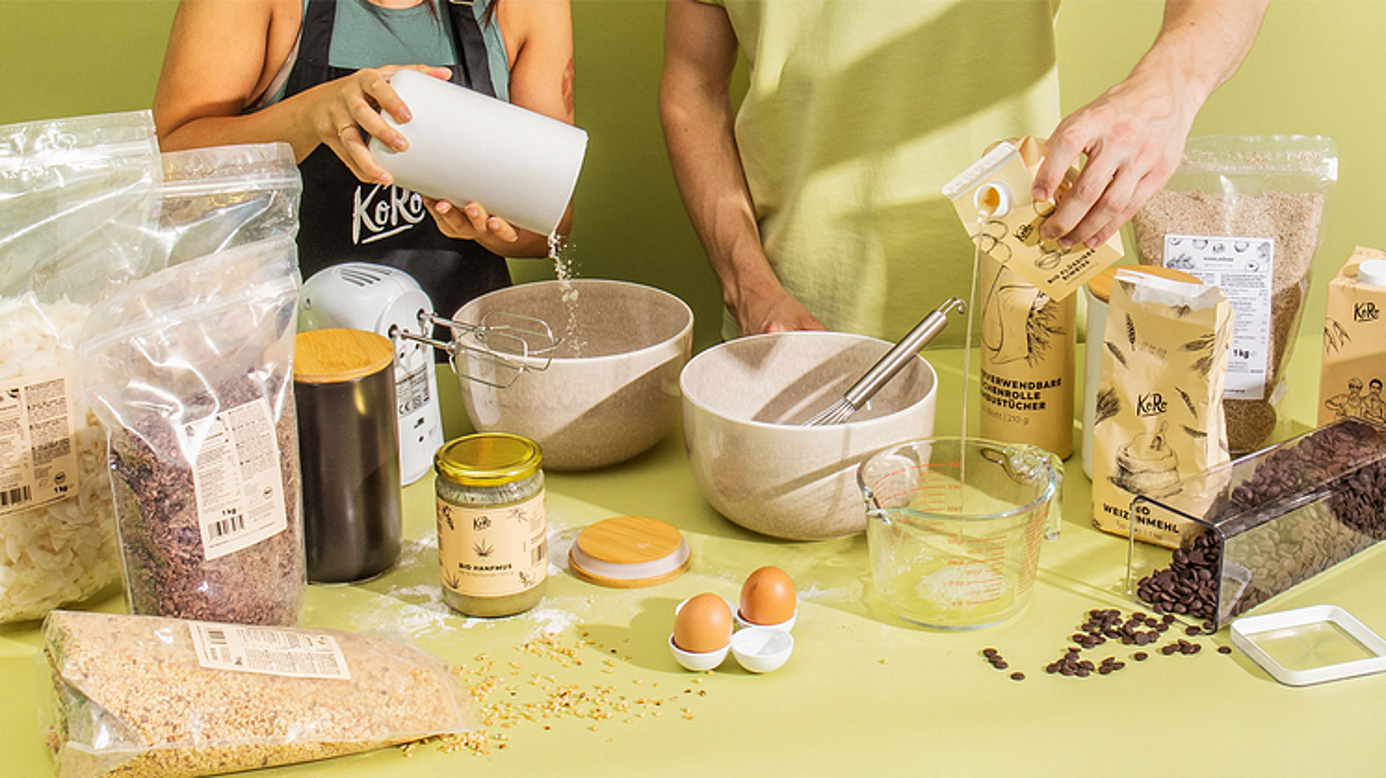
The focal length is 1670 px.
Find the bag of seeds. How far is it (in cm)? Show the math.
Location: (203, 435)
Edge pixels: (196, 260), (218, 621)
Size in pixels = √((218 - 196)² + (621 - 260)²) = 362 px
True size ≈ 26.3 cm
Depth = focal length × true size / size in pixels = 1670 × 26.3 / 362 = 121.3 cm
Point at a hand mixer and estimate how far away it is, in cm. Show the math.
Location: (415, 361)
Edge pixels: (305, 283), (508, 385)
Size in pixels = √((508 - 305)² + (385 - 283)²) = 227 px
True size ≈ 20.1 cm
Depth = focal length × true size / size in pixels = 1670 × 20.1 / 227 = 147.9 cm
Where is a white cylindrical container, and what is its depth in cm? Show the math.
Location: (483, 153)
Edge pixels: (385, 116), (573, 188)
Size in pixels = √((573 - 385)² + (188 - 116)²) = 201 px
True size ≈ 17.5 cm
Depth = focal length × true size / size in pixels = 1670 × 17.5 / 201 = 145.4 cm
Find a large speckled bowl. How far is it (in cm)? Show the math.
Location: (775, 437)
Edge pixels: (688, 455), (935, 392)
Size in pixels = √((935 - 688)² + (455 - 392)²) = 255 px
True size ≈ 21.3 cm
Depth = focal length × true size / size in pixels = 1670 × 21.3 / 255 = 139.5 cm
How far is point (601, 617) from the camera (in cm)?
132.7
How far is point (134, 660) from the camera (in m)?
1.14
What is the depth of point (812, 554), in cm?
141.2
